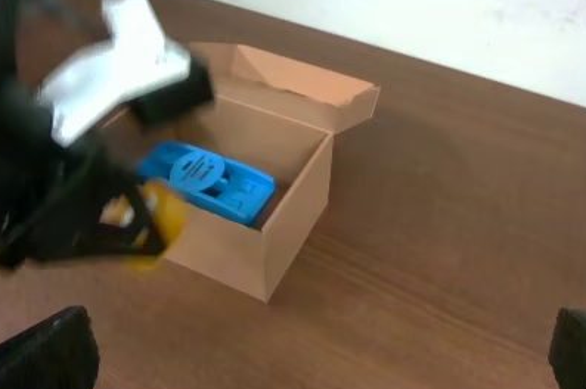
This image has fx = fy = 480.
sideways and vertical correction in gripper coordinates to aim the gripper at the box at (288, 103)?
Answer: 4.5 centimetres left; 9.1 centimetres down
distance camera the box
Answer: 51.4 centimetres
